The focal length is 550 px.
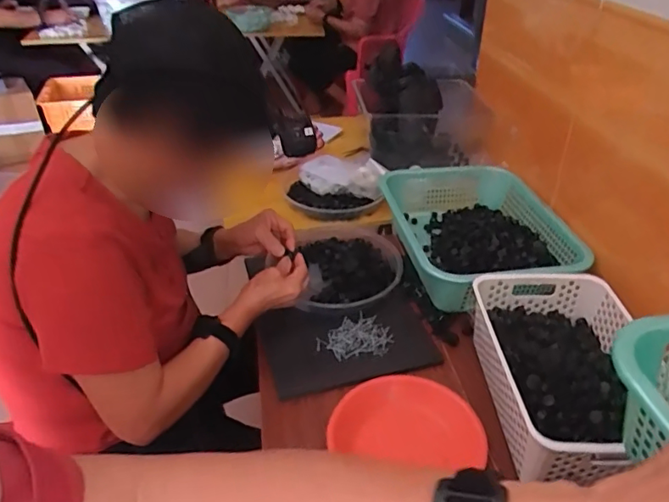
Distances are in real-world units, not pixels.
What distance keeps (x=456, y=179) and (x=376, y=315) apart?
45.2cm

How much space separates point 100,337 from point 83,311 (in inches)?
1.44

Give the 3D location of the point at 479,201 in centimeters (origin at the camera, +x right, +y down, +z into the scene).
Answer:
(32.3, -11.0, 120.0)

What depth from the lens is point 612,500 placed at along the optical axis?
24.8 cm

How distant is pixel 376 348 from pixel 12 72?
2226mm

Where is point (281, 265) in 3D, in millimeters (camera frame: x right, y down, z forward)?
(-79, 23, 844)

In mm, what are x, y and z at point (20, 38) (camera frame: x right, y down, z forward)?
(-1237, -840, 2237)

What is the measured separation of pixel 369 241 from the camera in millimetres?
1073

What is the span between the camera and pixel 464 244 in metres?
1.055

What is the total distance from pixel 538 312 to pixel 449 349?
0.155 metres

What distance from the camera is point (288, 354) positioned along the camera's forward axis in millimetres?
807

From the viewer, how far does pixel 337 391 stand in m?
0.767

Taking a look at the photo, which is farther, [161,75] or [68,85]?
[68,85]

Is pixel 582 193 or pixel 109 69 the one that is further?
pixel 582 193

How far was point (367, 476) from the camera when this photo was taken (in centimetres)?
28.7

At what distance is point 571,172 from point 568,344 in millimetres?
457

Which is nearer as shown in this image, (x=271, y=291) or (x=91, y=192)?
(x=91, y=192)

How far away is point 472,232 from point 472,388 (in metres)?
0.368

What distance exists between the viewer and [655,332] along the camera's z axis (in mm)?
423

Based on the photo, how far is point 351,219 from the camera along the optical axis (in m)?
1.164

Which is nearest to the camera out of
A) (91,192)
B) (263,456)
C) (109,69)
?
(263,456)

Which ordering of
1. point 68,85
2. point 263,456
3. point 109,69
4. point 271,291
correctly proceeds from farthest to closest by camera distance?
point 68,85
point 271,291
point 109,69
point 263,456

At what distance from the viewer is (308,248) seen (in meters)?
1.043
